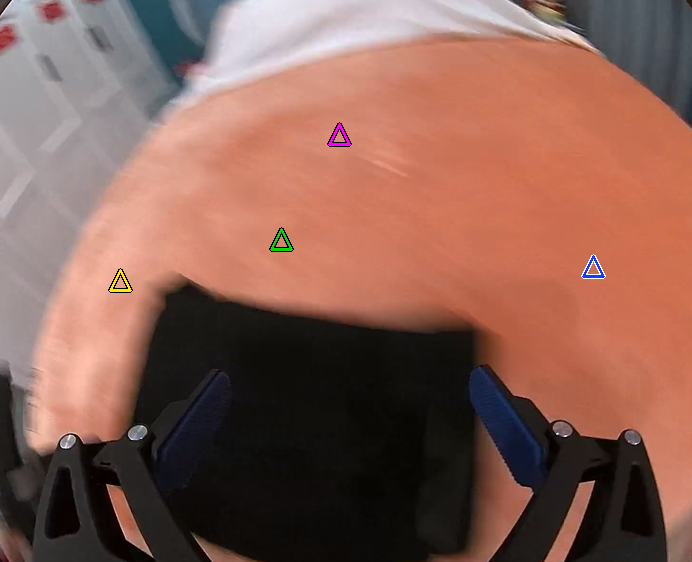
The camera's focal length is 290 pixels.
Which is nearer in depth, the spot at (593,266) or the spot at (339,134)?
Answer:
the spot at (593,266)
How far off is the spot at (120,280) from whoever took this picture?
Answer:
15.0 inches
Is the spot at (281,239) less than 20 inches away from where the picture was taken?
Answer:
yes
